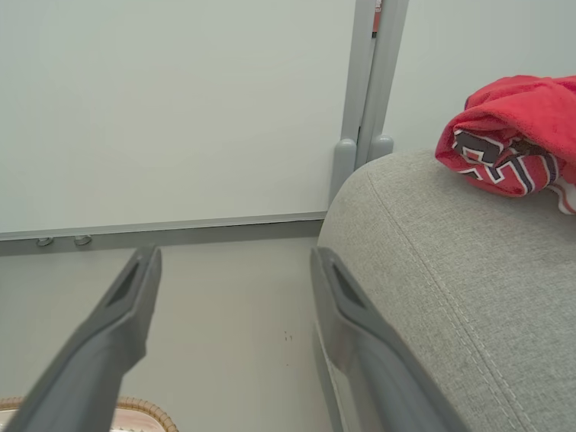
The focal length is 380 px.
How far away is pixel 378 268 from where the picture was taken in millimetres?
358

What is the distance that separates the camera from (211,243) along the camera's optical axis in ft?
2.874

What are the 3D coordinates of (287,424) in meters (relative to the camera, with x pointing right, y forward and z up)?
(0.002, 0.531, -0.310)

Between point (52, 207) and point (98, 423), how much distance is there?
822mm

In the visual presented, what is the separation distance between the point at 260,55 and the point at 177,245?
45.3cm

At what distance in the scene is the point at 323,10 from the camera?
638 millimetres

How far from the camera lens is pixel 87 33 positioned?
58.8cm

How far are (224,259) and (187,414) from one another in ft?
1.200

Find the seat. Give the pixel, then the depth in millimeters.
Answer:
(497, 310), 268 millimeters

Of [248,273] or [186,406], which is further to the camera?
[248,273]

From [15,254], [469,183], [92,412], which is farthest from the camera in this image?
[15,254]

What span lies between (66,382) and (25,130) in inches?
30.05

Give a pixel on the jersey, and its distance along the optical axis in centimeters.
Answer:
(557, 137), 28.8 centimeters

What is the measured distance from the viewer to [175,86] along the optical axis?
0.657 m

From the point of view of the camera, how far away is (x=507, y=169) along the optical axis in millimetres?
332

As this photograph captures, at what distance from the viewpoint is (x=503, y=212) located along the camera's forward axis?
33.8cm

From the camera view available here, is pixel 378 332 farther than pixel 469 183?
No

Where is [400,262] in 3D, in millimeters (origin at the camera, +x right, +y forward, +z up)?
(97, 340, -41)

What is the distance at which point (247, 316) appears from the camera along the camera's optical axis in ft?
2.293
